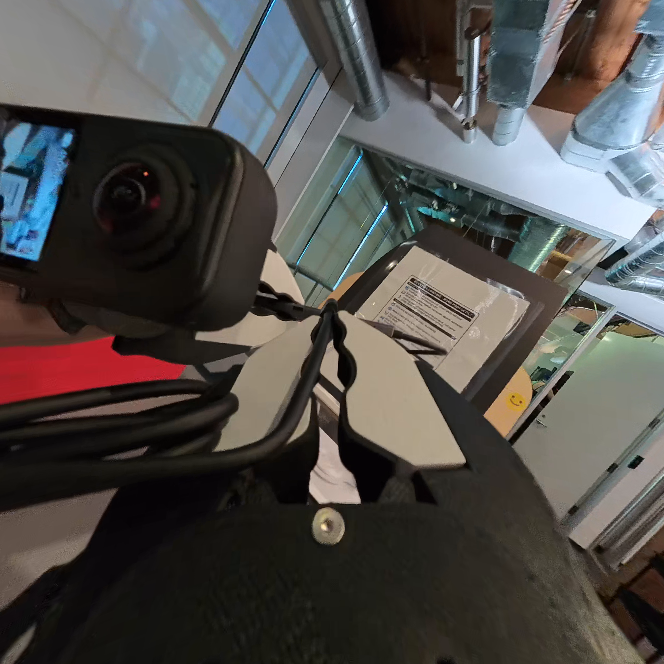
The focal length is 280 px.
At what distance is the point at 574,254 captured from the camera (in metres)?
3.467

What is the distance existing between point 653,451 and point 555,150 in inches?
122.55

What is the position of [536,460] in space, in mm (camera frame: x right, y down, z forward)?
(2664, 1669, 3628)

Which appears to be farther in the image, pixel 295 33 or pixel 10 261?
pixel 295 33

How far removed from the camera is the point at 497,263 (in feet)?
1.689

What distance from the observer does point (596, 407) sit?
3.365 meters

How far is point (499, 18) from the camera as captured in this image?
159.9 centimetres

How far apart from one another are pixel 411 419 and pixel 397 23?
13.642 ft

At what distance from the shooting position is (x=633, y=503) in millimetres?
2932

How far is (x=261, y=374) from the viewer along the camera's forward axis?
3.56 inches

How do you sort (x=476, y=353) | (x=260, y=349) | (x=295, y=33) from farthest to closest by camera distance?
(x=295, y=33) → (x=476, y=353) → (x=260, y=349)

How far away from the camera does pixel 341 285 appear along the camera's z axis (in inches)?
20.31

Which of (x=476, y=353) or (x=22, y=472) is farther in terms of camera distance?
(x=476, y=353)

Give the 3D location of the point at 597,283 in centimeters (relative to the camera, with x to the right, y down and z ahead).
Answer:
(296.1, -54.2, 310.8)

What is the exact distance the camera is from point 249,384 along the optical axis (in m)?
0.087

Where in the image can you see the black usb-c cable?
[316,359]

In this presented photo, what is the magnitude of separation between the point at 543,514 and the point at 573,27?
3.332 metres

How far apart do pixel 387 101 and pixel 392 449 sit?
12.614 feet
